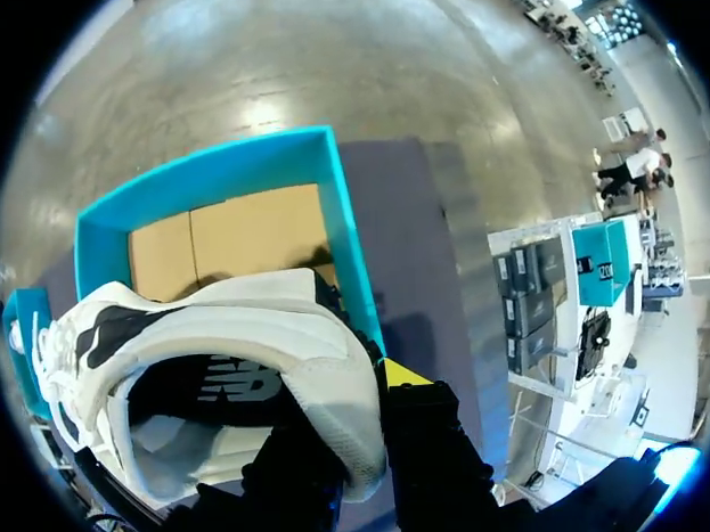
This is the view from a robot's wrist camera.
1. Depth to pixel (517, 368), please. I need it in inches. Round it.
I'd say 37 inches.
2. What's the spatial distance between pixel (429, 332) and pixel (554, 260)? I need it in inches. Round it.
That's roughly 37 inches.
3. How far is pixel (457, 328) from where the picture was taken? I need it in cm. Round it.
Approximately 40 centimeters.
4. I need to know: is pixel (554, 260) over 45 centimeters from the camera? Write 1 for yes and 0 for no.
1
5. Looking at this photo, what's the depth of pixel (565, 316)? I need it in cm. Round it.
About 144 centimeters.
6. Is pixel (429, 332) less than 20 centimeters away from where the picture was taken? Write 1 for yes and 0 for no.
0
